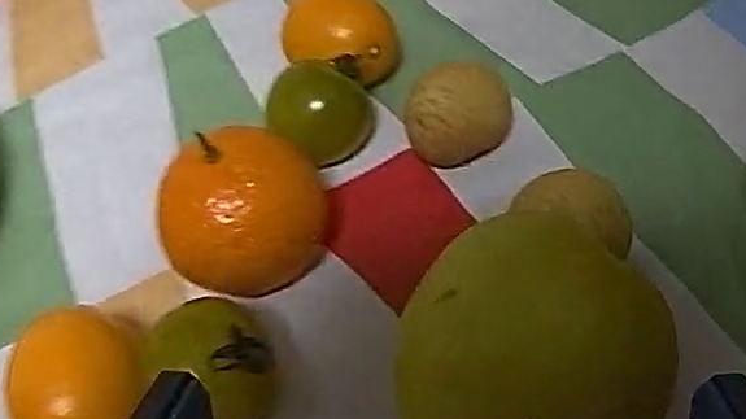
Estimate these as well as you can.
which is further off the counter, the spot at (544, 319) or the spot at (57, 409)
the spot at (544, 319)

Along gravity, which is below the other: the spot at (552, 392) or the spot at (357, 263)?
the spot at (357, 263)

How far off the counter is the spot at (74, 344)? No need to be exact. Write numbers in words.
one inch

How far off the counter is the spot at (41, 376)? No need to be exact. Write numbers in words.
one inch

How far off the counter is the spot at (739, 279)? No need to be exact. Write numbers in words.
zero inches

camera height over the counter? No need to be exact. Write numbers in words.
six inches

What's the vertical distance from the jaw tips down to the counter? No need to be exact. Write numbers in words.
one inch

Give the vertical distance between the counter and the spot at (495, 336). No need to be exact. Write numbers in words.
two inches

